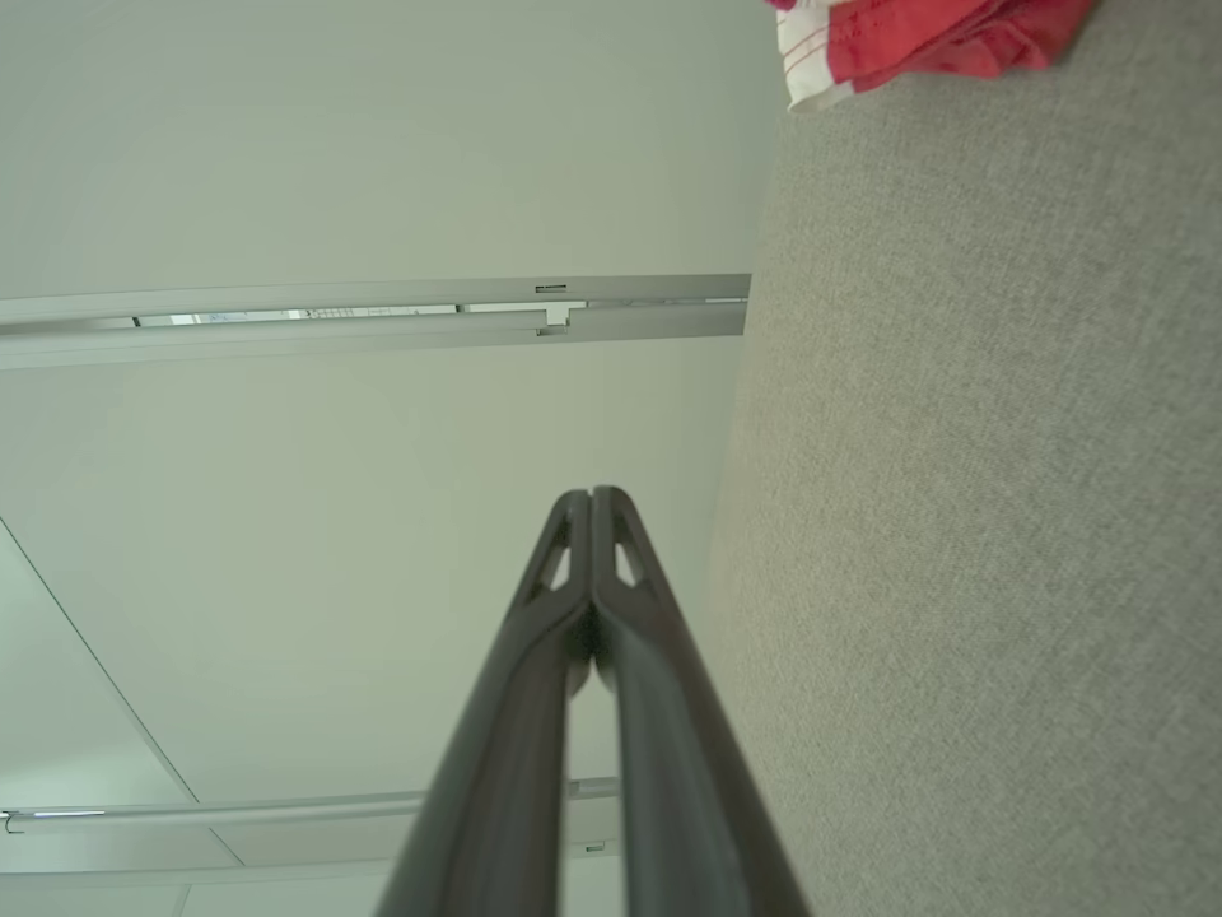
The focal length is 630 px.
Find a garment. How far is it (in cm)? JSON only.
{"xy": [857, 42], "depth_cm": 17.1}
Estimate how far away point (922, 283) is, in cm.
20.4
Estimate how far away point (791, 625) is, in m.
0.319
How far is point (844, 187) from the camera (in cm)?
25.5
